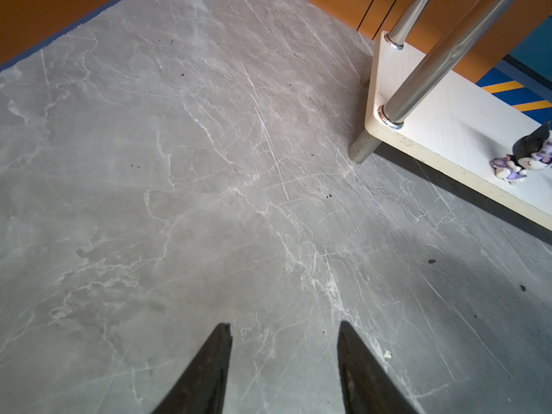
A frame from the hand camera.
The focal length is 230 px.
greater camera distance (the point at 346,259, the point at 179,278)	the point at 346,259
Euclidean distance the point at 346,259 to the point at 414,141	13.4 centimeters
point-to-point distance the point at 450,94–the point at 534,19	28.3 centimeters
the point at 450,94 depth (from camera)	30.3 centimeters
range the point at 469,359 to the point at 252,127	31.5 centimeters
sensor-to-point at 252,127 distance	26.5 centimeters
